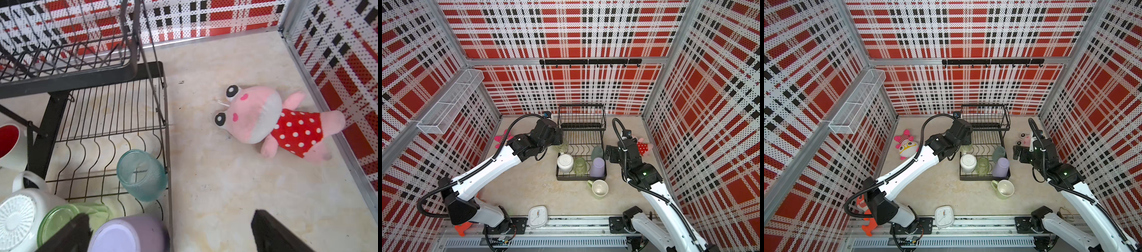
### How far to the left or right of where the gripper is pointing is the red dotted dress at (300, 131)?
Right: 23.4 cm.

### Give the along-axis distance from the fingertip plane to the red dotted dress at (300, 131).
21.3 cm.

